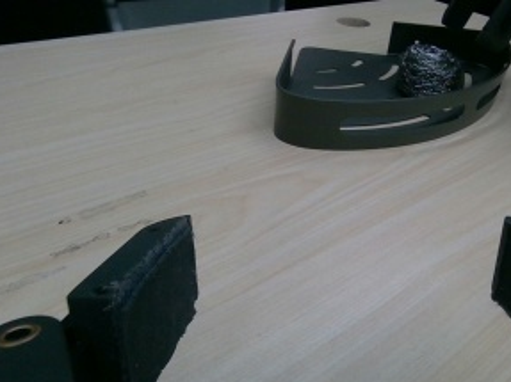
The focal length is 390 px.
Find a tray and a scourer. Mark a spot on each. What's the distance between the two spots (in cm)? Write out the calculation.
Tray: at (326, 125), depth ≈ 28.5 cm
Scourer: at (431, 68), depth ≈ 35.7 cm
Difference in the image plane ≈ 12.2 cm
Depth difference = 35.7 − 28.5 = 7.2 cm
Distance = √(difference in the image plane² + depth difference²) = √(12.2² + 7.2²) = 14.2 cm
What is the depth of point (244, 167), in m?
0.27
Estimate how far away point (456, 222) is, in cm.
24.6
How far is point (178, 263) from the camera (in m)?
0.09
